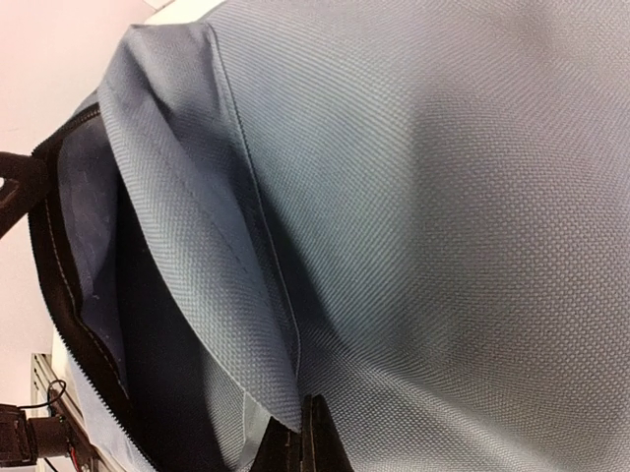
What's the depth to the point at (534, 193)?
About 9.3 centimeters
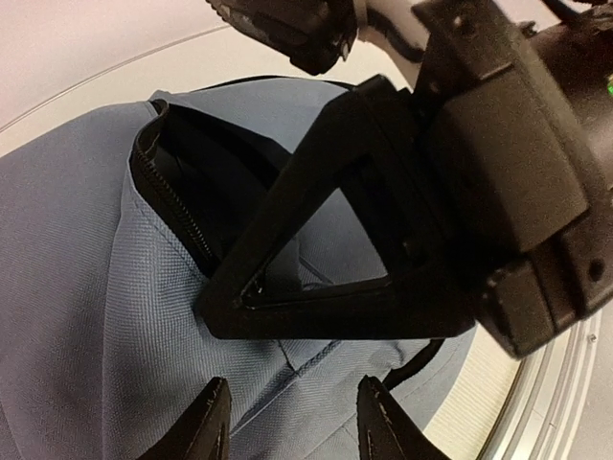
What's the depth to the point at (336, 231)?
About 19.7 centimeters
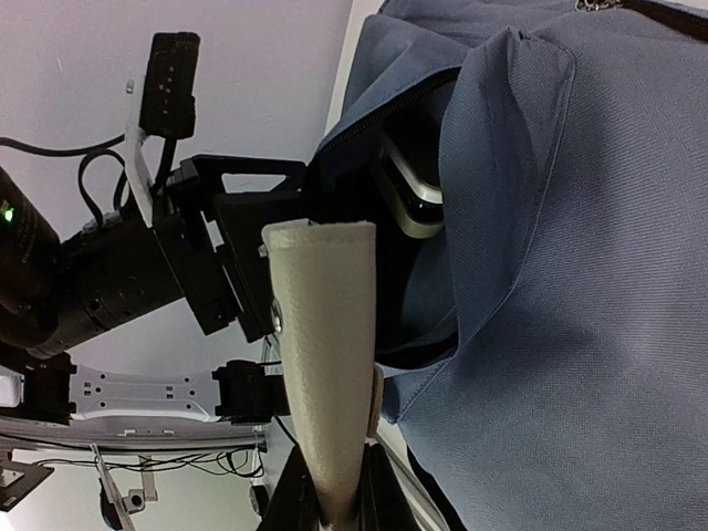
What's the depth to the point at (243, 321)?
About 16.6 centimeters
